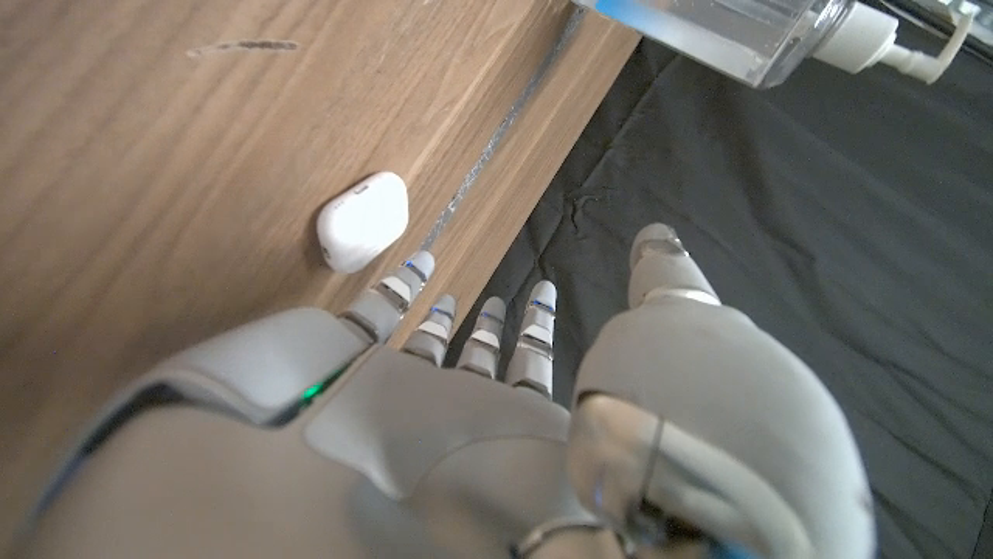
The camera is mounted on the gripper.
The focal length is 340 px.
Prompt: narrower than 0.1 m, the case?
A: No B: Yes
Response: B

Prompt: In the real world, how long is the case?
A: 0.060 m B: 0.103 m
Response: A

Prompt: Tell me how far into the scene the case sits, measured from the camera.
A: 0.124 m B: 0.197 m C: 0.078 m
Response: B

